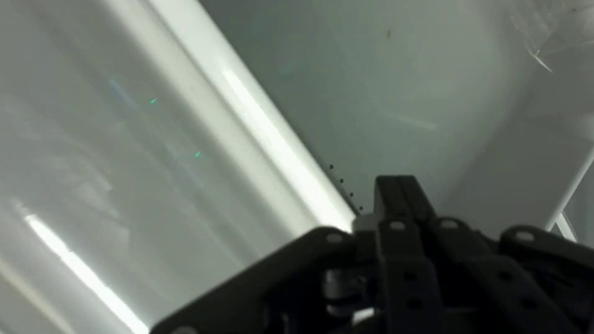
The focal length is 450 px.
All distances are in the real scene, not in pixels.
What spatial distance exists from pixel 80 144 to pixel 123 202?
37 mm

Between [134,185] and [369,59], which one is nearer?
[134,185]

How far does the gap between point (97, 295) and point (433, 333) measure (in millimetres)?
212

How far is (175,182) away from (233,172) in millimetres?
33

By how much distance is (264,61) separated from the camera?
31.2 centimetres

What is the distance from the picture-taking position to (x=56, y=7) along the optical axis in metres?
0.236

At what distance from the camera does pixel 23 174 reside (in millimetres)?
232

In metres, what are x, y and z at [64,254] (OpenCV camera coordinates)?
(-0.118, 0.045, 0.238)

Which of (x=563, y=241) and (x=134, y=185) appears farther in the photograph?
(x=134, y=185)

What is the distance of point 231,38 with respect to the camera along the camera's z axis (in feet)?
0.990

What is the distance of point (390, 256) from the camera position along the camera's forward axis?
0.349ft

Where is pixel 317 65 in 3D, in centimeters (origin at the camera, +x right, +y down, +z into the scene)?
(1.5, -7.3, 32.7)

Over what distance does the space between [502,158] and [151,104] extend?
0.272 metres

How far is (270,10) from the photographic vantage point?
31.1 cm

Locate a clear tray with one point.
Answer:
(593, 5)

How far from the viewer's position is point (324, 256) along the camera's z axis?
0.372ft

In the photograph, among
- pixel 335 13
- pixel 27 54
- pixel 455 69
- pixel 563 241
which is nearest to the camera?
pixel 563 241

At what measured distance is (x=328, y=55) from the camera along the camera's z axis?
33.0cm
